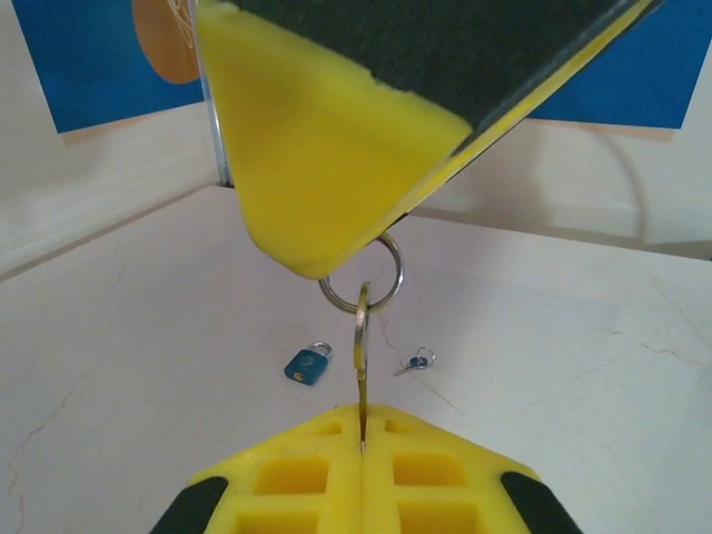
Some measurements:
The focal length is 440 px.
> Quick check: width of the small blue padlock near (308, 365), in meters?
0.025 meters.
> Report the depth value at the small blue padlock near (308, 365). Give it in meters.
0.328 meters.
